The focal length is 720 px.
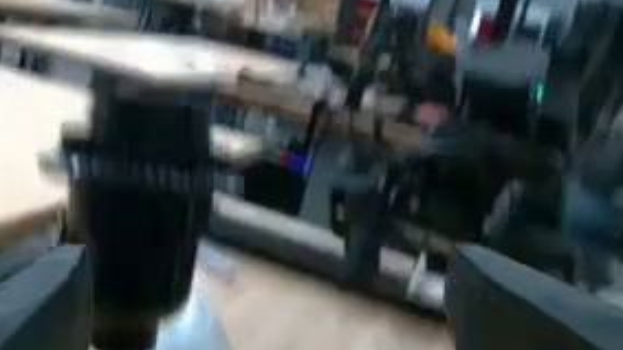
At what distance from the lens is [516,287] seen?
95 mm

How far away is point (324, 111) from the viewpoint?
2.112 meters

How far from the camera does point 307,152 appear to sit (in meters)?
2.145

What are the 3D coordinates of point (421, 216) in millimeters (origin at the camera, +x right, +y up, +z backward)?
(81, -31, -557)

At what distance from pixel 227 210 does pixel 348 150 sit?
4.085ft

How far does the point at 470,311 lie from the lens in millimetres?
105

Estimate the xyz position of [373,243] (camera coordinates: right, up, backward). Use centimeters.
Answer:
(4.5, -5.2, -56.0)

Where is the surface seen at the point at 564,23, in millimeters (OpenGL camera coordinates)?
(226, 138, -678)

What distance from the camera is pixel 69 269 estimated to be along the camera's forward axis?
0.319 ft

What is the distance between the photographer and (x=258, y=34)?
13.205 feet

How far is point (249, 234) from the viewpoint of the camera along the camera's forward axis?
0.801 metres

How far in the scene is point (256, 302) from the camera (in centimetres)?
66.1

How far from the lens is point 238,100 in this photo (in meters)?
2.218

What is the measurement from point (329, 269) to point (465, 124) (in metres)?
0.280
